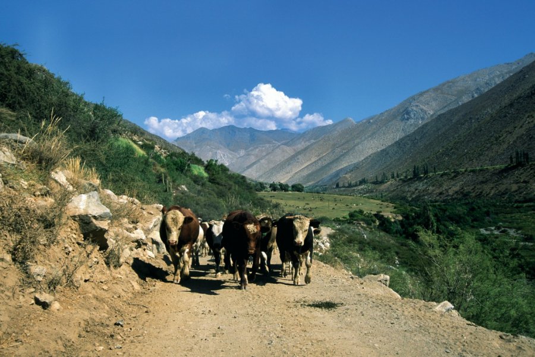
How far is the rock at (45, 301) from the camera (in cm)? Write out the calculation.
Edge pixels: (33, 300), (54, 300)
True size ≈ 34.4 cm
Size in the image = 54 - 33 = 21 px
Focal length ≈ 360 px
Depth = focal length × true size / size in the image = 360 × 34.4 / 21 = 589.7 cm
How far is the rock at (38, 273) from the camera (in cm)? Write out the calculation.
Edge pixels: (29, 271), (46, 271)
True size ≈ 30.8 cm
Size in the image = 46 - 29 = 17 px
Depth = focal length × true size / size in the image = 360 × 30.8 / 17 = 652.2 cm
